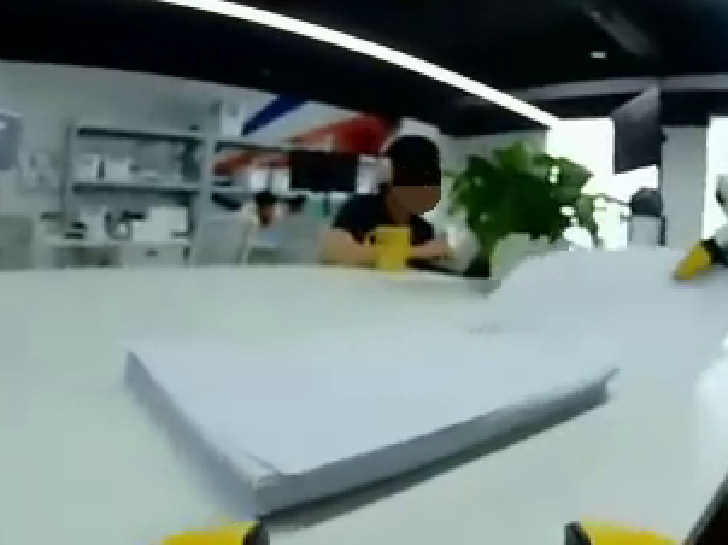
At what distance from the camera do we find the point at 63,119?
14.406 feet

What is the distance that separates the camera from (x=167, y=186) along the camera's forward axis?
16.767ft

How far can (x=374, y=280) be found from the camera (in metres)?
1.133

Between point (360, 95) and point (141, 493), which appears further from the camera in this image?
point (360, 95)

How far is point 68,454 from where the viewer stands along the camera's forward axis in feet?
0.666

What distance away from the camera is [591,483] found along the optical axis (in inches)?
8.13

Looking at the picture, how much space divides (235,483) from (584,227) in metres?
0.939

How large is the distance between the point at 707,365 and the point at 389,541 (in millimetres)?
454

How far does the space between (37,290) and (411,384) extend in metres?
0.711

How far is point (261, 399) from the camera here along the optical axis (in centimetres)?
25.8

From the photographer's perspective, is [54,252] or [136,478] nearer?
[136,478]

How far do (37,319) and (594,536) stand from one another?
588 millimetres

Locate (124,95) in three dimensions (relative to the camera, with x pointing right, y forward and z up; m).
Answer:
(-2.559, 4.763, 1.902)

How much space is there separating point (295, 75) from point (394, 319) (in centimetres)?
555.4

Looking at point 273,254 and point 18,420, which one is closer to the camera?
point 18,420

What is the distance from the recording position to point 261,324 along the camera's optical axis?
0.568 metres

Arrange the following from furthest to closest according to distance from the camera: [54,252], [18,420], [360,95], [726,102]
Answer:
[360,95], [726,102], [54,252], [18,420]

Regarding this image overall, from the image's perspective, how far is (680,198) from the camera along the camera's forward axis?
4893 millimetres

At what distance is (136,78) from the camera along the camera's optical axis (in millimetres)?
4809

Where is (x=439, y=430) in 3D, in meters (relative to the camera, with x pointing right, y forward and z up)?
(0.034, 0.224, -0.072)

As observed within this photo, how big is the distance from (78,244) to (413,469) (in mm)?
2879

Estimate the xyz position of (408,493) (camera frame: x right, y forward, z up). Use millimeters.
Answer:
(18, 201, -93)

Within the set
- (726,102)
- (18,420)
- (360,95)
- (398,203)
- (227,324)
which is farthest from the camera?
(360,95)
